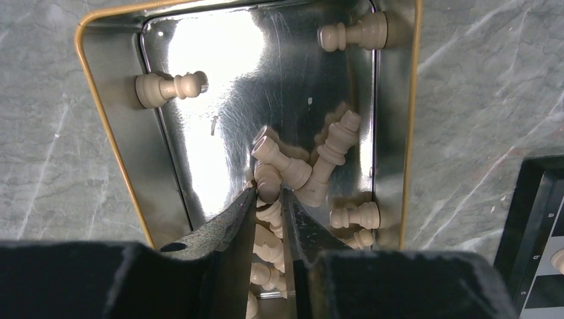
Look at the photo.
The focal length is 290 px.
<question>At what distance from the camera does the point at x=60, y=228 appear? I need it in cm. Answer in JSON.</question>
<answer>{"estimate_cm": 18.8}</answer>
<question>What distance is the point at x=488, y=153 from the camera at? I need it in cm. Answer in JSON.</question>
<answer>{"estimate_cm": 16.7}</answer>
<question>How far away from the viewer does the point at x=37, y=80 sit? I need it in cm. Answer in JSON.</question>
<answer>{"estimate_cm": 14.8}</answer>
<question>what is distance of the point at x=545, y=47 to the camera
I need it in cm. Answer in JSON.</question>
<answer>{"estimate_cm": 14.3}</answer>
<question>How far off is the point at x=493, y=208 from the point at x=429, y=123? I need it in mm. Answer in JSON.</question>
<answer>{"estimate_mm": 78}</answer>
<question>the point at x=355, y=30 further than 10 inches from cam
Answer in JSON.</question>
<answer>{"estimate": false}</answer>
